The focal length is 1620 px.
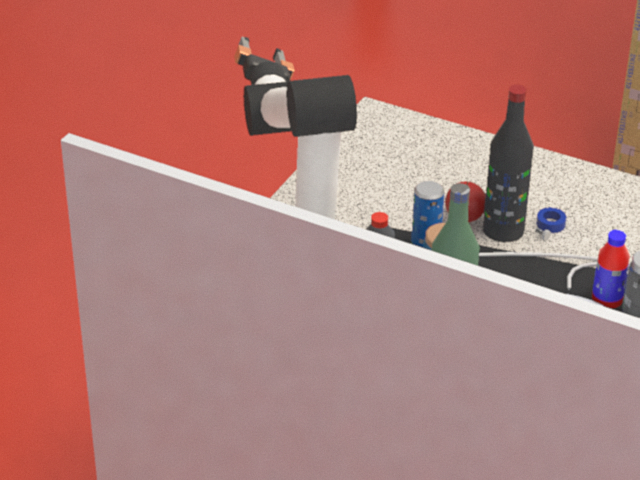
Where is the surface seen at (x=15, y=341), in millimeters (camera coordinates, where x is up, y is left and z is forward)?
(-233, 698, 3713)

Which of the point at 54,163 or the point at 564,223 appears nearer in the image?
the point at 564,223

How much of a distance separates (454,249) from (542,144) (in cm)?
186.7

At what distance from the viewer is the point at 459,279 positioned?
2.089m

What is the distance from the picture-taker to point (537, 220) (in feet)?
9.628

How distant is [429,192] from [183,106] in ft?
5.948

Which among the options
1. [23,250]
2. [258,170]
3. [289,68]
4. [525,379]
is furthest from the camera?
[258,170]

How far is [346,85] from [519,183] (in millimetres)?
535

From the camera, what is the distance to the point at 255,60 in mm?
2847

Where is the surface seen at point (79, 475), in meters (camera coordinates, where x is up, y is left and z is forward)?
(-0.492, 0.503, 3.384)

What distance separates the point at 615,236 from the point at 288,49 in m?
2.193

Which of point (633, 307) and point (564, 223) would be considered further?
point (564, 223)

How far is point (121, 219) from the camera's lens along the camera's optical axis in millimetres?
2336

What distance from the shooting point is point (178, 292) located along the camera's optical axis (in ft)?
7.759

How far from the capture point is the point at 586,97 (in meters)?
4.547

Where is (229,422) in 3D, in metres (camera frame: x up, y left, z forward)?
(-0.279, 0.138, 2.476)

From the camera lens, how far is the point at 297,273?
7.299 feet

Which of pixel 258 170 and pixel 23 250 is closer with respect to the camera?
pixel 23 250

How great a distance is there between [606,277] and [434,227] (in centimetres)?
30.2

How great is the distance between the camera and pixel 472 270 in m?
2.081

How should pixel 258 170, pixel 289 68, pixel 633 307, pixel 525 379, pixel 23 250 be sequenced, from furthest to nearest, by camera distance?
pixel 258 170, pixel 23 250, pixel 289 68, pixel 633 307, pixel 525 379

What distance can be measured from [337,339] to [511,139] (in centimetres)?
68.0

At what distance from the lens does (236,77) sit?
461.2cm
